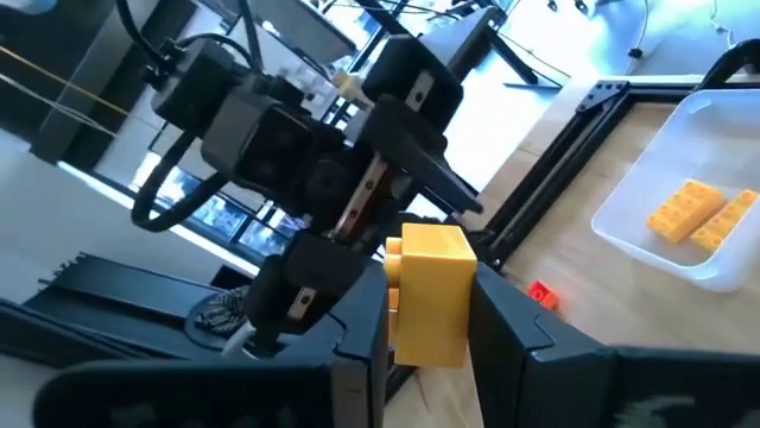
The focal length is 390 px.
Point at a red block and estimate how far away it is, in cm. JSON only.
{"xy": [548, 295], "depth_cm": 47.4}
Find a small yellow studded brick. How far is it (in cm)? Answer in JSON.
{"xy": [695, 202], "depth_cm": 39.1}
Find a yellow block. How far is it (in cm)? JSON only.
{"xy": [436, 260], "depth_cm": 9.7}
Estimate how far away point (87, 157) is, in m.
2.935
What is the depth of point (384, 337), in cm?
8.6
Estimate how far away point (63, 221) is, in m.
2.867
